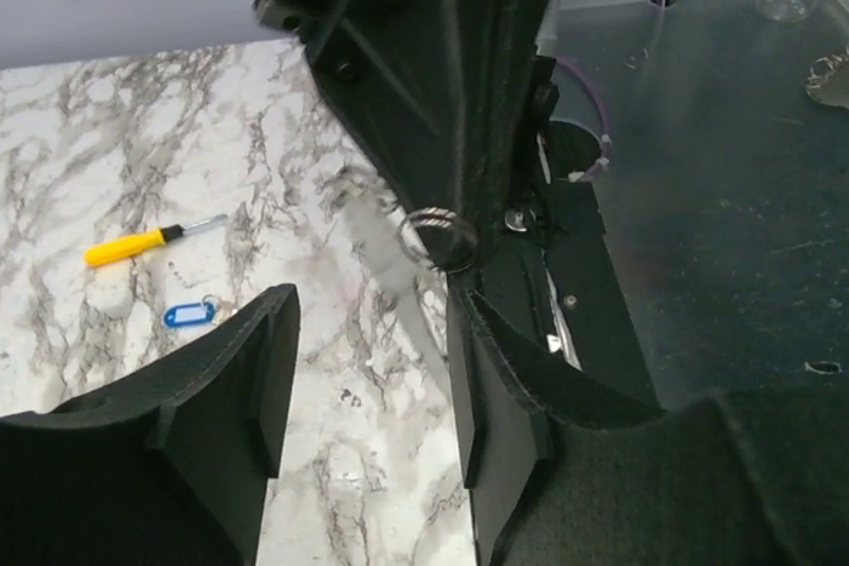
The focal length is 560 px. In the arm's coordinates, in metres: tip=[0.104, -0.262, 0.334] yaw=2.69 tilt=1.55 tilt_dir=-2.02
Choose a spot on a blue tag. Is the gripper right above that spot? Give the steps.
Blue tag: pixel (197, 312)
Spot straight below the gripper: (442, 535)
Gap right in the image ≈ -0.218 m
Gap up in the image ≈ 0.188 m
Image right, in the arm's axes = (cos(yaw), sin(yaw)) = (cos(2.69), sin(2.69)) = (-0.900, 0.436)
Image up, in the arm's axes = (-sin(yaw), cos(yaw)) = (-0.436, -0.900)
Move = gap right * image right + gap up * image up = -0.218 * (-0.900, 0.436) + 0.188 * (-0.436, -0.900) = (0.114, -0.264) m
Goal = tip + move = (0.104, -0.262) + (0.114, -0.264) = (0.218, -0.526) m
Length of the move = sqrt(0.114^2 + (-0.264)^2) = 0.288 m
Lined up (within 0.02 m)? 0.288 >= 0.02, so no
